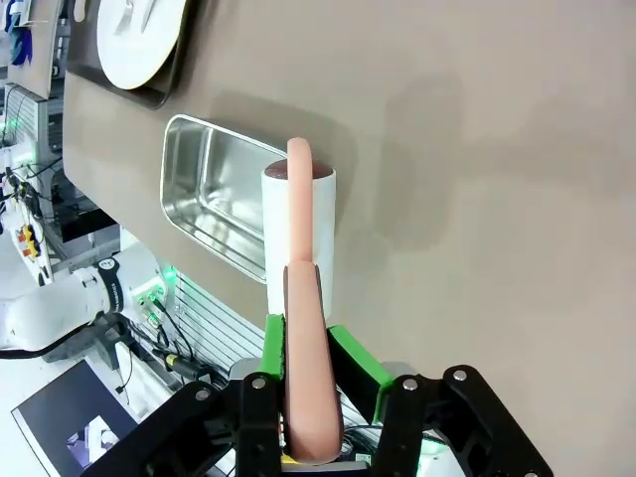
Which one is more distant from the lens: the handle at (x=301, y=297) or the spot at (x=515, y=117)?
The spot at (x=515, y=117) is the farther one.
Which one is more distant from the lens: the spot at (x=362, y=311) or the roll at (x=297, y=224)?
The spot at (x=362, y=311) is the farther one.
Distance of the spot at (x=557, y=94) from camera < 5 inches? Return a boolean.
false
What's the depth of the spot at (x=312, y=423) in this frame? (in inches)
About 3.8 inches from the camera.
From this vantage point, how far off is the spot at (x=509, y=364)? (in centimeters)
The camera is 28.5 centimeters from the spot at (x=509, y=364).
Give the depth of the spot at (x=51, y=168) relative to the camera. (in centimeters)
It's 134.5 centimeters away.
